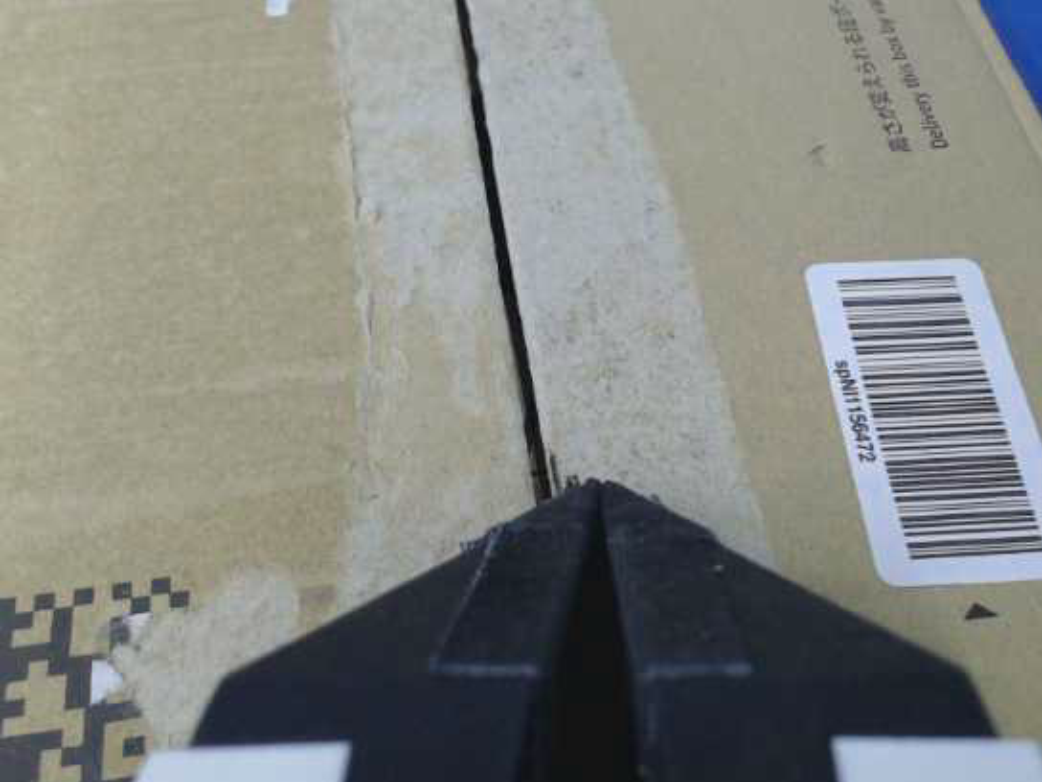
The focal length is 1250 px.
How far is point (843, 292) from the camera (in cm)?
18.1
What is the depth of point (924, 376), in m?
0.173
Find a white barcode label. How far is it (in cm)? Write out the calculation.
Pixel: (939, 422)
Opposite edges: (904, 261), (983, 581)
Size in the image = √((983 - 904)² + (581 - 261)²) = 330 px
Actual size ≈ 4.9 cm
Depth = focal length × actual size / size in the image = 1250 × 4.9 / 330 = 18.6 cm
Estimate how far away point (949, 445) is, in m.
0.167
